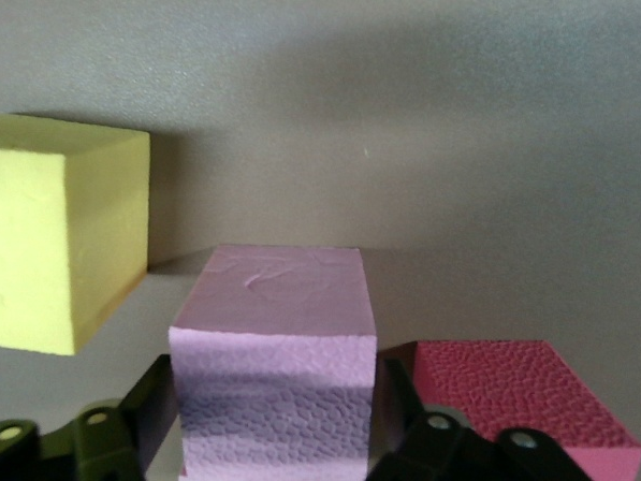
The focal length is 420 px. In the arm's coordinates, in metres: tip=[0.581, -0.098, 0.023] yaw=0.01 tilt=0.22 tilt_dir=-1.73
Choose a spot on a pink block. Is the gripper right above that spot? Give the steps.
Pink block: pixel (273, 395)
Where the gripper would land: (280, 385)
Gap right in the picture ≈ 0.002 m
Gap up in the picture ≈ 0.024 m, ignoring height (the point only appears below the landing spot because of the viewpoint)
Picture right, in the arm's axes = (cos(yaw), sin(yaw)) = (cos(0.01), sin(0.01)) = (1.000, 0.010)
Picture up, in the arm's axes = (-sin(yaw), cos(yaw)) = (-0.010, 1.000)
Move = gap right × picture right + gap up × picture up = 0.002 × (1.000, 0.010) + 0.024 × (-0.010, 1.000) = (0.002, 0.024) m
Goal = tip + move = (0.581, -0.098) + (0.002, 0.024) = (0.583, -0.074) m
Distance to move = √(0.002² + 0.024²) = 0.024 m
Lined up (within 0.02 m)? 0.024 ≥ 0.02, so no
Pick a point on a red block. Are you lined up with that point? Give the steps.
Red block: pixel (518, 395)
Where the gripper would land: (280, 385)
Gap right in the picture ≈ 0.090 m
Gap up in the picture ≈ -0.001 m
Picture right, in the arm's axes = (cos(yaw), sin(yaw)) = (cos(0.01), sin(0.01)) = (1.000, 0.010)
Picture up, in the arm's axes = (-sin(yaw), cos(yaw)) = (-0.010, 1.000)
Move = gap right × picture right + gap up × picture up = 0.090 × (1.000, 0.010) + (-0.001) × (-0.010, 1.000) = (0.090, 0.000) m
Goal = tip + move = (0.581, -0.098) + (0.090, 0.000) = (0.671, -0.098) m
Distance to move = √(0.090² + 0.000²) = 0.090 m
Lined up (within 0.02 m)? 0.090 ≥ 0.02, so no
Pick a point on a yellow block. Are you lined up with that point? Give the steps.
Yellow block: pixel (45, 234)
Where the gripper would land: (280, 385)
Gap right in the picture ≈ -0.060 m
Gap up in the picture ≈ 0.074 m
Picture right, in the arm's axes = (cos(yaw), sin(yaw)) = (cos(0.01), sin(0.01)) = (1.000, 0.010)
Picture up, in the arm's axes = (-sin(yaw), cos(yaw)) = (-0.010, 1.000)
Move = gap right × picture right + gap up × picture up = -0.060 × (1.000, 0.010) + 0.074 × (-0.010, 1.000) = (-0.061, 0.073) m
Goal = tip + move = (0.581, -0.098) + (-0.061, 0.073) = (0.520, -0.025) m
Distance to move = √((-0.061)² + 0.073²) = 0.095 m
Lined up (within 0.02 m)? 0.095 ≥ 0.02, so no
